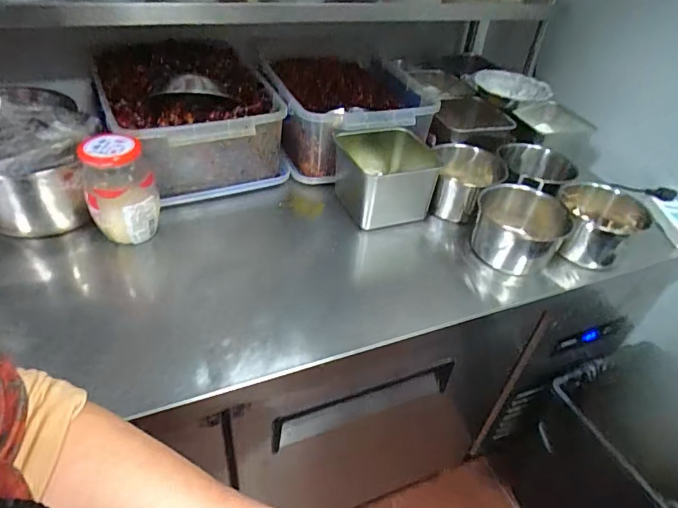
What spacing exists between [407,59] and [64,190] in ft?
2.644

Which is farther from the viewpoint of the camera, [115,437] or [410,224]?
[410,224]

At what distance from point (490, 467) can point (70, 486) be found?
1.192m

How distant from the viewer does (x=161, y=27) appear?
0.733 m

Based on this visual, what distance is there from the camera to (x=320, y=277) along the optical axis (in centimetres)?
78.4

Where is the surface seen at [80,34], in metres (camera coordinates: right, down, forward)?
(-0.436, -0.370, 0.779)

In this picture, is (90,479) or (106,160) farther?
(106,160)

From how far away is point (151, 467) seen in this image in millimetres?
303

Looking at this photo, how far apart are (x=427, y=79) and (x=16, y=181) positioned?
2.806ft

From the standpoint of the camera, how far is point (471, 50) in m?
1.179

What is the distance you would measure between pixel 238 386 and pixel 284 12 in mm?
615

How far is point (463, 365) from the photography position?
0.777m

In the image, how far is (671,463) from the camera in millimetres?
862

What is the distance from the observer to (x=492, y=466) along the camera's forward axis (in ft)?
4.040

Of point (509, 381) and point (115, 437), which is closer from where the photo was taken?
point (115, 437)

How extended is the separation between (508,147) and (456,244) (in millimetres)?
251

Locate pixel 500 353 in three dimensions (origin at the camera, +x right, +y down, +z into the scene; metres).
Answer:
(0.284, 0.176, 0.817)

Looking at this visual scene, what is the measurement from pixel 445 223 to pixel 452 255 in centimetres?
9.4

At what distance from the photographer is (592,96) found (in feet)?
3.287

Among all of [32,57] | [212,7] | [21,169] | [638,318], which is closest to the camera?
[21,169]

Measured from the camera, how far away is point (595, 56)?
3.137 feet

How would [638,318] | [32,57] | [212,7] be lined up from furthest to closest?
[638,318], [32,57], [212,7]

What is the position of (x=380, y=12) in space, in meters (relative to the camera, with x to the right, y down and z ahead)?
(0.073, -0.427, 0.819)
